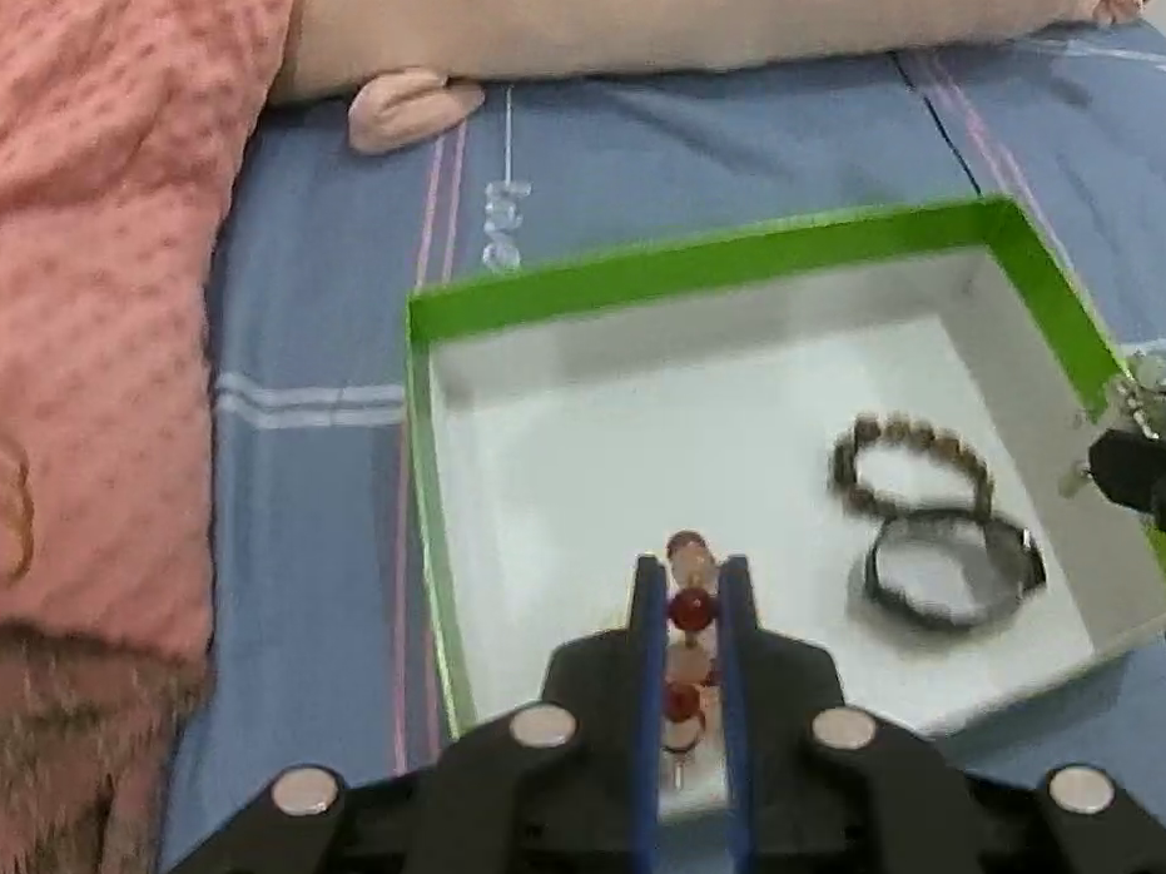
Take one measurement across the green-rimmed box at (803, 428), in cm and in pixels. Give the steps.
Actual span ≈ 17.4 cm
Edge pixels: (774, 224), (837, 660)
Span in pixels = √((837 - 774)² + (660 - 224)²) = 441 px
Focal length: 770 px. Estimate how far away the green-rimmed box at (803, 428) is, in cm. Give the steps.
Distance = focal length × actual span / span in pixels = 770 × 17.4 / 441 = 30.4 cm
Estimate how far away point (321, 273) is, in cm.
37.1
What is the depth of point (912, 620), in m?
0.274
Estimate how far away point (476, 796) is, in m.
0.065
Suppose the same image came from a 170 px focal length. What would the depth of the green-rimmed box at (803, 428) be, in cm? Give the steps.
Distance = focal length × actual span / span in pixels = 170 × 17.4 / 441 = 6.7 cm
